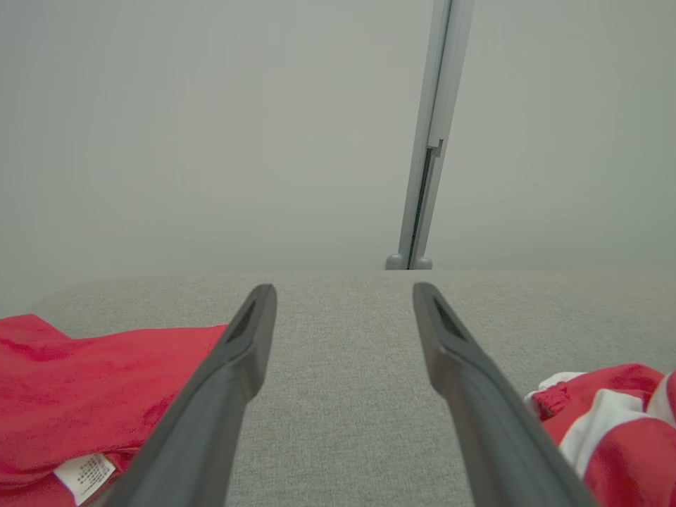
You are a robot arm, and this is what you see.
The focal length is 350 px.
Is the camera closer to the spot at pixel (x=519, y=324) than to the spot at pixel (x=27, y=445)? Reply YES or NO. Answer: NO.
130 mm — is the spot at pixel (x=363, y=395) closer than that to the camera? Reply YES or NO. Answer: NO.
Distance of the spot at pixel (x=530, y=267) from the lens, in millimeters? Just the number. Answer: 843
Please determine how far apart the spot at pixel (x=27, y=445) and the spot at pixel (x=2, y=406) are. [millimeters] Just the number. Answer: 38
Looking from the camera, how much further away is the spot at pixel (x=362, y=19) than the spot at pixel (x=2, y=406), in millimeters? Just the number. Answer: 403
